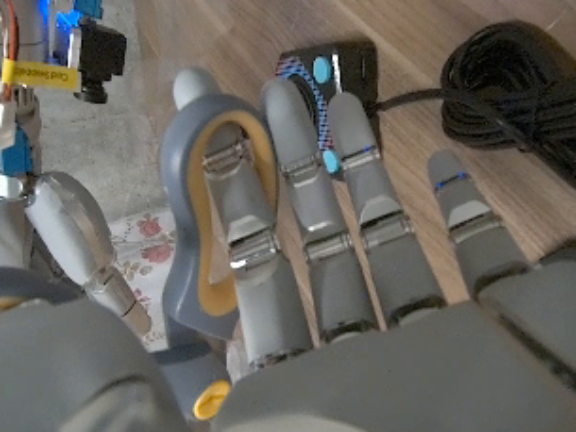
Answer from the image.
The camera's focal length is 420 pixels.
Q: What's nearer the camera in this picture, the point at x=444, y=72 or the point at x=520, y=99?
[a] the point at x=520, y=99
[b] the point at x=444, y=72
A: [a] the point at x=520, y=99
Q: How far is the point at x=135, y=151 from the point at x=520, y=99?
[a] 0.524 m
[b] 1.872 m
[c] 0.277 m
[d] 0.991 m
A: [d] 0.991 m
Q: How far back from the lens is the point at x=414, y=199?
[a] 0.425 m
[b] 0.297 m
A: [b] 0.297 m
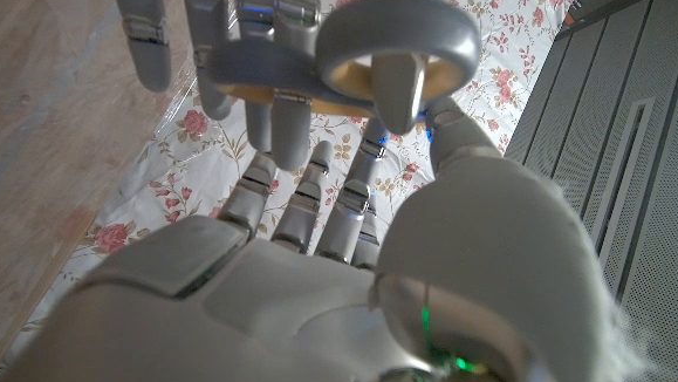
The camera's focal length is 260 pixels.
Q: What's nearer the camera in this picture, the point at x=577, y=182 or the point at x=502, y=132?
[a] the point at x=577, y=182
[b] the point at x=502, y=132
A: [b] the point at x=502, y=132
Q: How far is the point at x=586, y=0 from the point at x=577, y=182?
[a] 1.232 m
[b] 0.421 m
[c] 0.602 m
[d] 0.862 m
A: [a] 1.232 m
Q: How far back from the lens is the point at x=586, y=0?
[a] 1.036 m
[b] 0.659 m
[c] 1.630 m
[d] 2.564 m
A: [c] 1.630 m
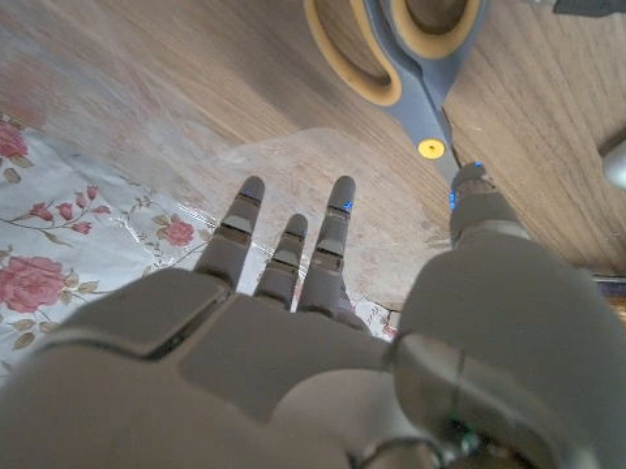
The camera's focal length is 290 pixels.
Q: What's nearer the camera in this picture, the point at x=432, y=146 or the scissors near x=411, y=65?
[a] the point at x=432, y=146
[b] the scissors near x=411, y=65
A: [b] the scissors near x=411, y=65
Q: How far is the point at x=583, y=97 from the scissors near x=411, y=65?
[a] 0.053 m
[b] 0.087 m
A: [b] 0.087 m
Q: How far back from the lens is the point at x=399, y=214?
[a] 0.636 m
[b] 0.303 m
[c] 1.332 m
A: [b] 0.303 m
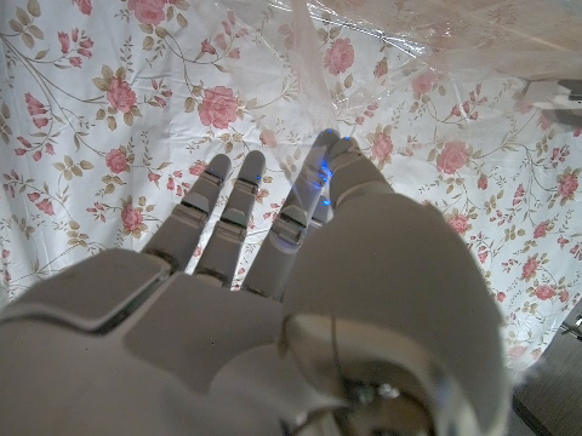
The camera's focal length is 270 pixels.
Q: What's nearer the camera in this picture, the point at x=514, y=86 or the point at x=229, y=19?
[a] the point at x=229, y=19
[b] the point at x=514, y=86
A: [a] the point at x=229, y=19
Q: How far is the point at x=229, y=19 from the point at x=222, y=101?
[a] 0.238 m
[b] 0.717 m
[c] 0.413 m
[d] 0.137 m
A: [d] 0.137 m
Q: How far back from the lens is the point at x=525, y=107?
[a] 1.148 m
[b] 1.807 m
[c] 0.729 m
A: [c] 0.729 m
